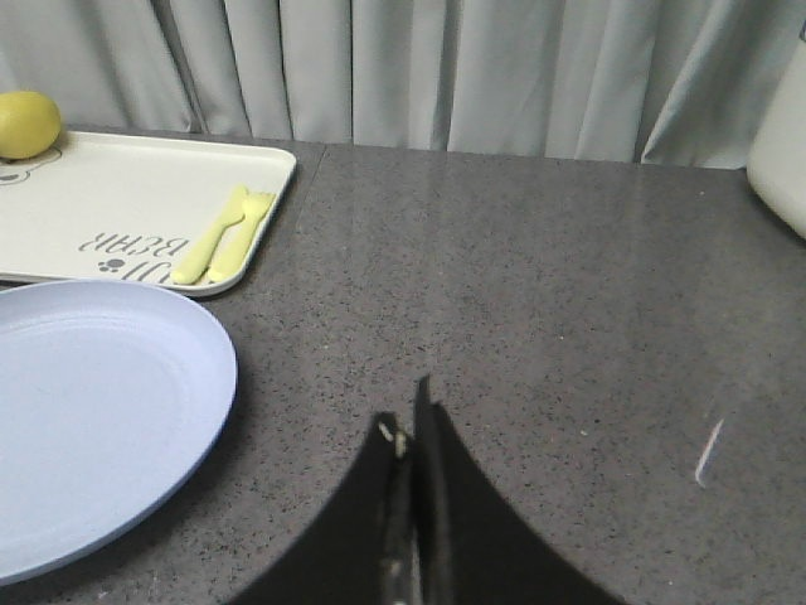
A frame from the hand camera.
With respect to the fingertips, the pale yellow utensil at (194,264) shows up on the left side of the frame.
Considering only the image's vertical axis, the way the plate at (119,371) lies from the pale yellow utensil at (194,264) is down.
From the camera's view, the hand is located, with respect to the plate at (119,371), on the right.
